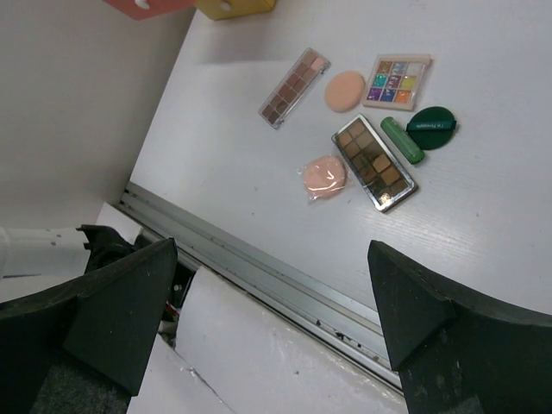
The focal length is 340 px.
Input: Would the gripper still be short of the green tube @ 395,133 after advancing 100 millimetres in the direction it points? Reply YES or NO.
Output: YES.
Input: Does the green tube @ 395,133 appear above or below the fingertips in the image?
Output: Above.
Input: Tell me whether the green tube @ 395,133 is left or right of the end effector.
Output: Right.
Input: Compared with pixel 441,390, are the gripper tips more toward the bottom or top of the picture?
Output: Top.
